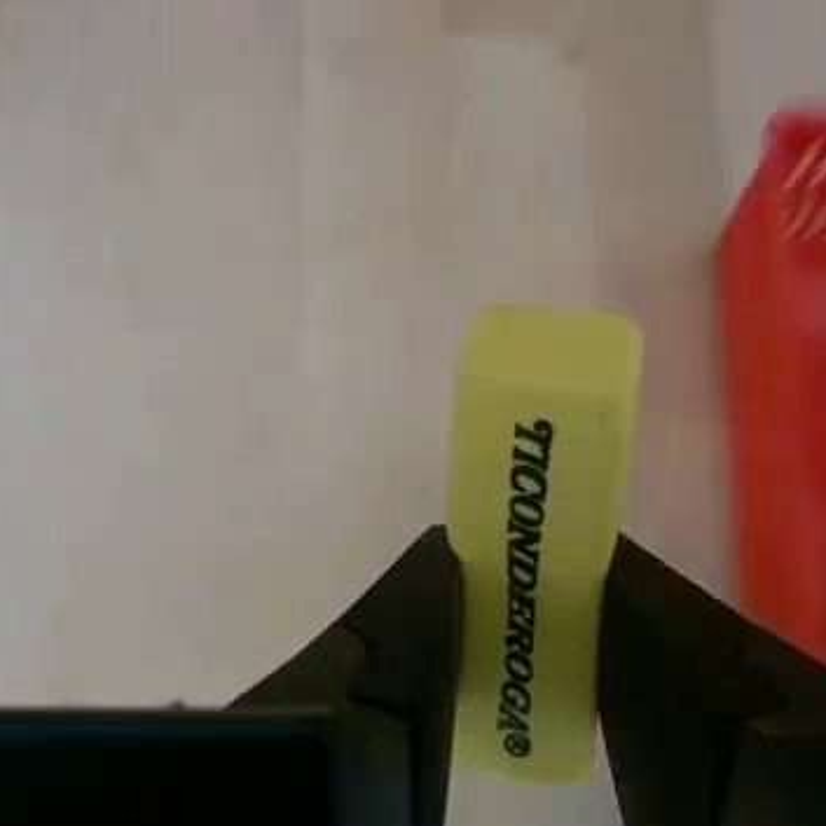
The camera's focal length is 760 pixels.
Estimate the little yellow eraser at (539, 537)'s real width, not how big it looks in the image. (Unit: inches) 0.8 inches
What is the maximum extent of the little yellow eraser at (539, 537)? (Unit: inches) 2.3 inches
